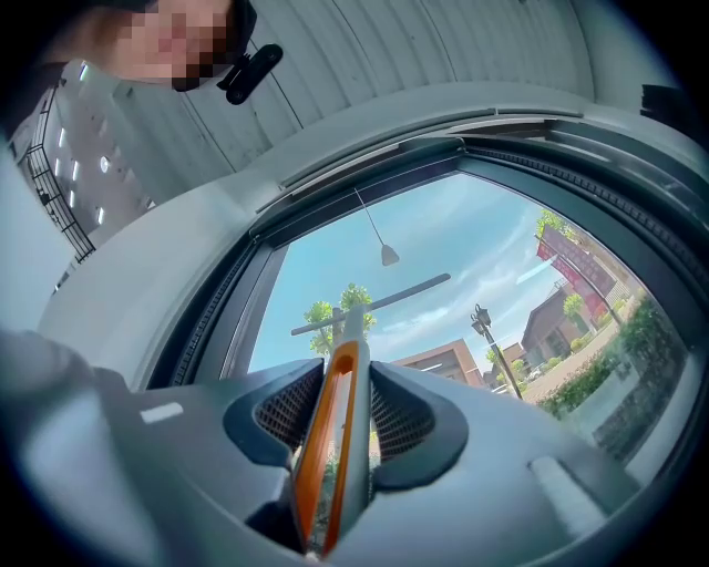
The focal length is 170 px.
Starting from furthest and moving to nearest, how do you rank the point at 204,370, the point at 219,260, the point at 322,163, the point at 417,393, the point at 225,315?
1. the point at 322,163
2. the point at 219,260
3. the point at 225,315
4. the point at 204,370
5. the point at 417,393

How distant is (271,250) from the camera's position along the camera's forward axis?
2.031 feet

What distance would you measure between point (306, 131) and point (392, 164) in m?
0.986

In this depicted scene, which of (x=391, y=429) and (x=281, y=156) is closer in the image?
(x=391, y=429)

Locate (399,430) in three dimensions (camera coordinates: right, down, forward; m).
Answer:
(0.023, 0.072, 0.062)

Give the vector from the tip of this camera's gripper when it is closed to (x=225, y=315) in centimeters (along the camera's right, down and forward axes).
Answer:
(-29.3, 3.2, 23.4)

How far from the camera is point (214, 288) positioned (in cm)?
37.7

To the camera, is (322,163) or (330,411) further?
(322,163)

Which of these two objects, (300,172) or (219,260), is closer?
(219,260)

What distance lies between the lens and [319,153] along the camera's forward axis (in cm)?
100.3

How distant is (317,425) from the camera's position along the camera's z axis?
0.069 metres

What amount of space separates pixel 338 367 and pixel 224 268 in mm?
504

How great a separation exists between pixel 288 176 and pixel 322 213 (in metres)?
0.843

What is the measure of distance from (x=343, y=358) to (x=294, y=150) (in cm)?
141.0

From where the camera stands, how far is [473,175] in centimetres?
41.4

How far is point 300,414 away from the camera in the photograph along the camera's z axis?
7.7 cm

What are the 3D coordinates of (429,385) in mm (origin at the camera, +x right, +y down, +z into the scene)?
(34, 46, 62)

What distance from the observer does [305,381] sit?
82 mm

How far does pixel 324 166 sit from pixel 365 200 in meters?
0.765

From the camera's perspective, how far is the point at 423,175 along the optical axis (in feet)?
1.523

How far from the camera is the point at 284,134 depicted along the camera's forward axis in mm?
1085

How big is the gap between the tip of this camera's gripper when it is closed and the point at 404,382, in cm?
5.0

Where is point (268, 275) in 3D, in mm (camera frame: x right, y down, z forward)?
(-289, -14, 553)

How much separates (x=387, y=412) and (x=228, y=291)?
459mm

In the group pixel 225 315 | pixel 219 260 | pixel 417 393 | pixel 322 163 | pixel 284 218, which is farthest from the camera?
pixel 322 163

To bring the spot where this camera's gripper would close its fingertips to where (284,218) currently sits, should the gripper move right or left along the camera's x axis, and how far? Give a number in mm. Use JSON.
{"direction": "left", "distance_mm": 226}

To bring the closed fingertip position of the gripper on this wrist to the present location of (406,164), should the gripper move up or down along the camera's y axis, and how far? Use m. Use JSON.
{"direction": "up", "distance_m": 0.412}
